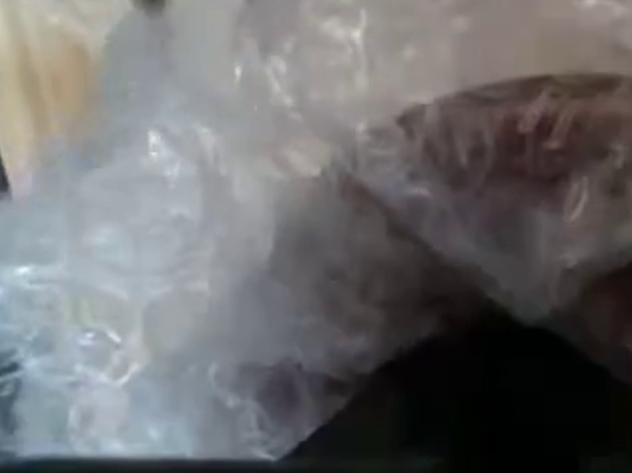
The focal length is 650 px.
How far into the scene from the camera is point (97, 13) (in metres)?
0.21

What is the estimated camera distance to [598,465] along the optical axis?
0.05 metres

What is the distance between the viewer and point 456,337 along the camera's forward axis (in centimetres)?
8.5

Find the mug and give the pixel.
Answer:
[538, 149]

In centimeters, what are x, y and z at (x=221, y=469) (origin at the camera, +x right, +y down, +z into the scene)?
(-0.5, 1.2, 3.5)

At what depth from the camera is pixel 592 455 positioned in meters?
0.06

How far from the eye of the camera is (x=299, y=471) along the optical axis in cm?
3.5

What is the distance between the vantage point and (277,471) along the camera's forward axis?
0.114 ft

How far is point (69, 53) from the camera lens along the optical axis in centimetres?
21.7

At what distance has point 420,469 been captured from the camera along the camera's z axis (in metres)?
0.03
